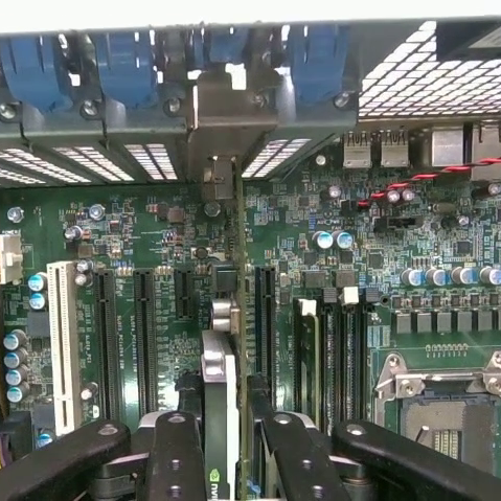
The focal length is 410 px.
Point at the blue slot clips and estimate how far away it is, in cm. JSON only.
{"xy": [121, 67], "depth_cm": 8.5}
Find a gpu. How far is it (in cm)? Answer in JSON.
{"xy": [220, 387], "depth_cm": 13.1}
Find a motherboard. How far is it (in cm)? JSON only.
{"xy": [367, 262], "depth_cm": 20.9}
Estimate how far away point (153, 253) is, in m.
0.209
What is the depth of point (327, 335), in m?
0.210
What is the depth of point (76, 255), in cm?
20.9
